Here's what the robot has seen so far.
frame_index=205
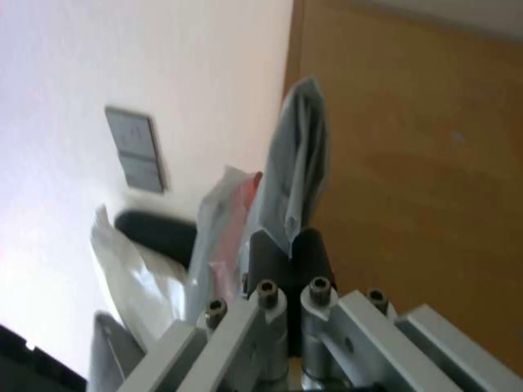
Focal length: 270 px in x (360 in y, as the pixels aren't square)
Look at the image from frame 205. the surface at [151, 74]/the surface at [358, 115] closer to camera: The surface at [358, 115].
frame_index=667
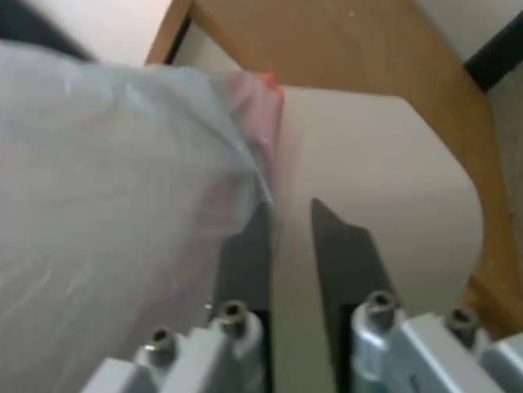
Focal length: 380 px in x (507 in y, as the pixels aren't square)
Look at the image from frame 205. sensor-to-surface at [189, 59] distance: 40.9 centimeters.
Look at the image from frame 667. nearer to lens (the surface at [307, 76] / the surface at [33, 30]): The surface at [307, 76].
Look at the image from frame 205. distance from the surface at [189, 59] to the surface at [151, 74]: 7.3 centimeters.
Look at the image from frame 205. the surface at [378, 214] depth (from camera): 18.2 centimeters.
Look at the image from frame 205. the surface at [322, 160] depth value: 12.8 centimeters.
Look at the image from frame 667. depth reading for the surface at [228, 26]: 29.2 centimeters.
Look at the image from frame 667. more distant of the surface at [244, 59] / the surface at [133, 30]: The surface at [133, 30].
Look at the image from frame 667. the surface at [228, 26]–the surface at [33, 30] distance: 63.1 centimeters.
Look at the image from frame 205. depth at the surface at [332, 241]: 16.8 centimeters.
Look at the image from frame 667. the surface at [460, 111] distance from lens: 51.7 centimeters.
